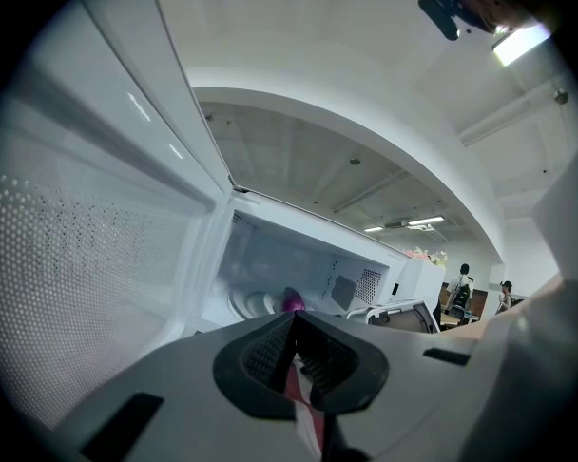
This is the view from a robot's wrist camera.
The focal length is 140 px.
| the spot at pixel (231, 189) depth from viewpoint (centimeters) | 18.0 |
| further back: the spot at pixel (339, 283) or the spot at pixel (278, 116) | spot at pixel (278, 116) |
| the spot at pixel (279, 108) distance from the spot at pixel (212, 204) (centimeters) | 153.3 |
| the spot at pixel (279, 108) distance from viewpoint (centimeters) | 115.2 |
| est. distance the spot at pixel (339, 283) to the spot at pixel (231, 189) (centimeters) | 35.7 |
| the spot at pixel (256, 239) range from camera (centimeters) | 45.2 |
